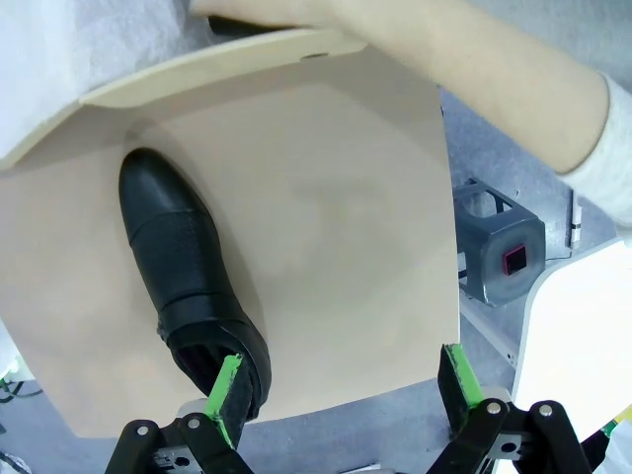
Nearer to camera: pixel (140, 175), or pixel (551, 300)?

Pixel (140, 175).

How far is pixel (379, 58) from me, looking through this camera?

0.309 m.

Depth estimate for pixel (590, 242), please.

1.472 m.

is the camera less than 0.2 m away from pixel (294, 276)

No.

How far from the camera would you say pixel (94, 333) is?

0.368 m.

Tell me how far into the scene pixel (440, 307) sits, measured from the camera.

0.410 m.

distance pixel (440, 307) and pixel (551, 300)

0.174 m.

